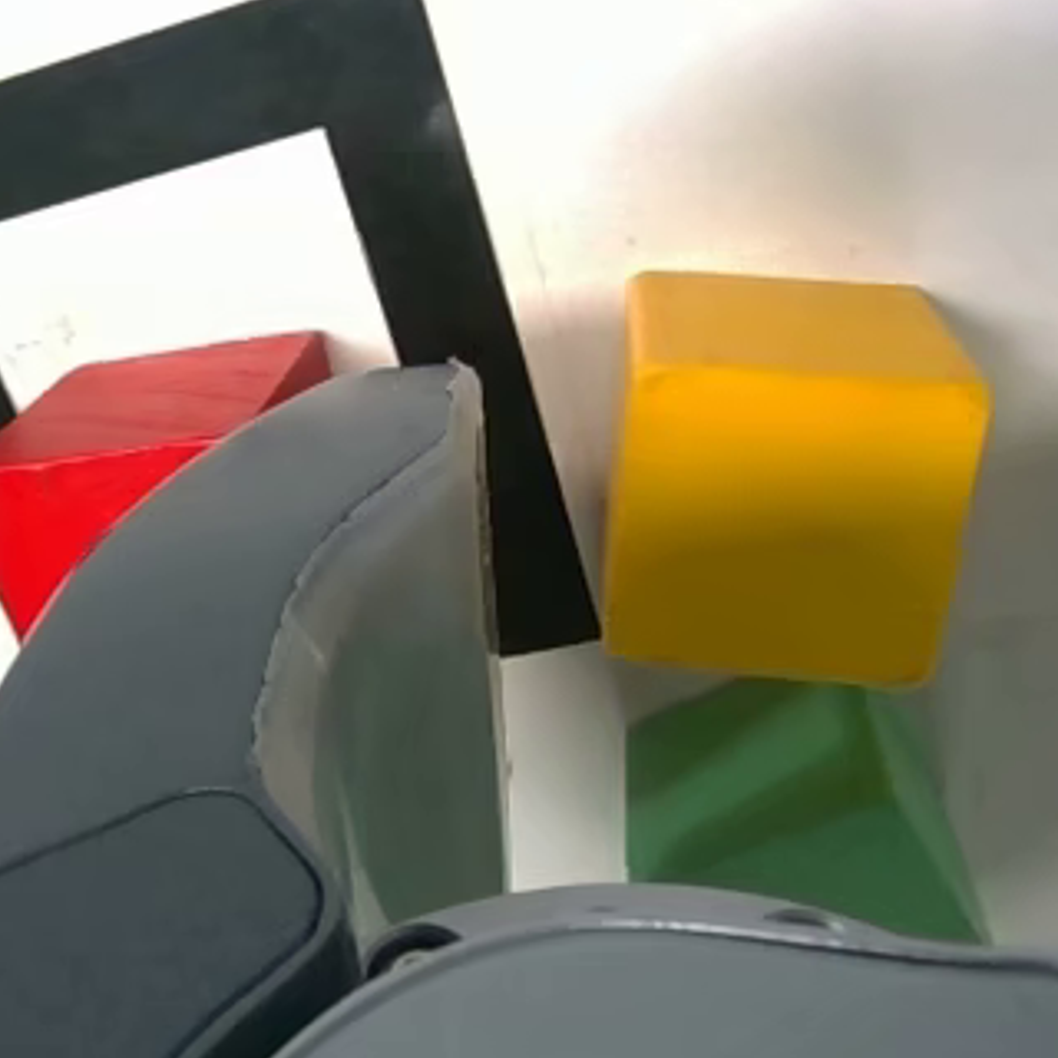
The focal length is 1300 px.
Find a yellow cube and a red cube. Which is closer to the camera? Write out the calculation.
Yellow cube: at (808, 414), depth ≈ 14.2 cm
Red cube: at (117, 428), depth ≈ 16.8 cm
Depths: 14.2 < 16.8
Closer: yellow cube
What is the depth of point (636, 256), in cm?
18.1
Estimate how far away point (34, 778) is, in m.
0.078
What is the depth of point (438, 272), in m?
0.185
